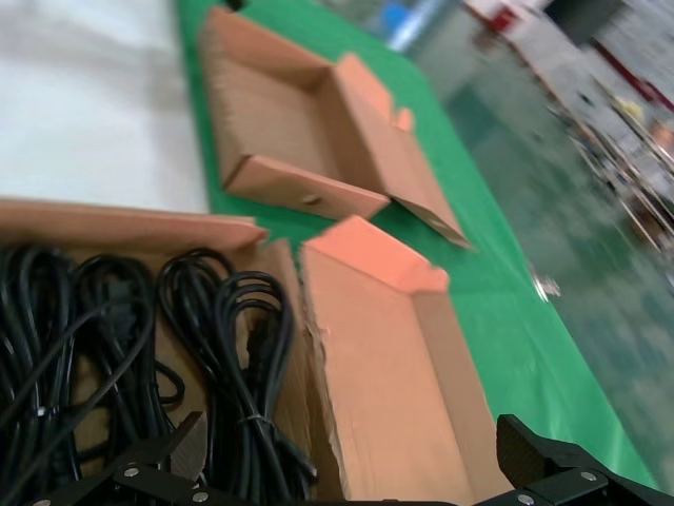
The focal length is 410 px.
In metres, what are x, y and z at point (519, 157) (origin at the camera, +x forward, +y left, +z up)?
(3.736, -1.644, 0.886)

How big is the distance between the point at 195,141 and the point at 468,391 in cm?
36.6

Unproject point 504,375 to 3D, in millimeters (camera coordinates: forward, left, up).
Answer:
(482, -195, -142)

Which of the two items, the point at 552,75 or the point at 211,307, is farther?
the point at 552,75

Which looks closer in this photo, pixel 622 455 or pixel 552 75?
pixel 622 455

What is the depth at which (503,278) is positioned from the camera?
61.6 centimetres

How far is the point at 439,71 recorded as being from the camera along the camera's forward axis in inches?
156.71

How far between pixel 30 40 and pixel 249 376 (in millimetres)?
364

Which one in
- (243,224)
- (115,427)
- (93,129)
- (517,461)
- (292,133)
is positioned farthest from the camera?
(292,133)

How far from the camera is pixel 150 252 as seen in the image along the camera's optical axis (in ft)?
0.980

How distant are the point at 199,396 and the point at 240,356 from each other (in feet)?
0.124

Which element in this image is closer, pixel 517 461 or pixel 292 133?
pixel 517 461

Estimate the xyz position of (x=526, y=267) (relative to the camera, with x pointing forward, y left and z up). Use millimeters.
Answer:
(685, -311, -20)

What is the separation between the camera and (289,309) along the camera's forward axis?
0.960 ft

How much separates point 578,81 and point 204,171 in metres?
5.842

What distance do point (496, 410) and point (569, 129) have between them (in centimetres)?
557.2

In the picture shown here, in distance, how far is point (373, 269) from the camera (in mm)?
413

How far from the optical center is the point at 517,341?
1.776 feet

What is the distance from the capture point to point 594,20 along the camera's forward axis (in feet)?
15.808

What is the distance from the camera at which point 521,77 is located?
541.7 centimetres

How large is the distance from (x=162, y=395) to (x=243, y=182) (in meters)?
0.193

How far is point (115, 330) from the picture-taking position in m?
0.242

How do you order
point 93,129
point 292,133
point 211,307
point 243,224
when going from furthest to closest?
point 292,133 > point 93,129 > point 243,224 > point 211,307
